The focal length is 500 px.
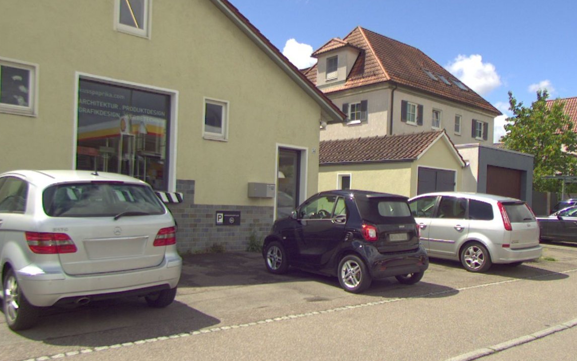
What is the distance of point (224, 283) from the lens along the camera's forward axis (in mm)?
7682

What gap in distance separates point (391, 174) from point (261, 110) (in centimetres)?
622

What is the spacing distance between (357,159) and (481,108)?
1823cm

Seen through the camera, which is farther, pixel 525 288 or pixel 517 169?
pixel 517 169

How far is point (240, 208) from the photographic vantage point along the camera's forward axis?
11840mm

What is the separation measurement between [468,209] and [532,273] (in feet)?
5.75

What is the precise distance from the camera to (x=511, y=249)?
31.4 feet

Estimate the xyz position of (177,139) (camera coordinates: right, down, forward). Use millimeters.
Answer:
(-2374, -843, 10877)

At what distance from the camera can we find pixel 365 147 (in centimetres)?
1852

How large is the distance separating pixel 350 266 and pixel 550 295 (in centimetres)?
335

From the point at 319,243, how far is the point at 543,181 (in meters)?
21.0

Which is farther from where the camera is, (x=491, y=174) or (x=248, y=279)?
(x=491, y=174)

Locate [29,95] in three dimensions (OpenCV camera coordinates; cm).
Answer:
(-454, -144, 903)

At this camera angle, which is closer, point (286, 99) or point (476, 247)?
point (476, 247)

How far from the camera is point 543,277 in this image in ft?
31.3

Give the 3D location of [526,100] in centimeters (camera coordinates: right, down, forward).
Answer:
(1308, -425, 2709)

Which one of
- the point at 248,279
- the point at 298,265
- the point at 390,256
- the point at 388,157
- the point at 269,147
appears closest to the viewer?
the point at 390,256

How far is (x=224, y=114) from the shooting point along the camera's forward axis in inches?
461

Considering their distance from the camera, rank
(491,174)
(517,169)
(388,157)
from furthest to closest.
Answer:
(517,169) → (491,174) → (388,157)

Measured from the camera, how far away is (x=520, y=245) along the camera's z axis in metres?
9.66

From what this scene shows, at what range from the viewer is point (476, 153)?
1773 cm

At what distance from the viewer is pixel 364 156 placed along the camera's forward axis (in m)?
17.7

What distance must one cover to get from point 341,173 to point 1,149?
476 inches
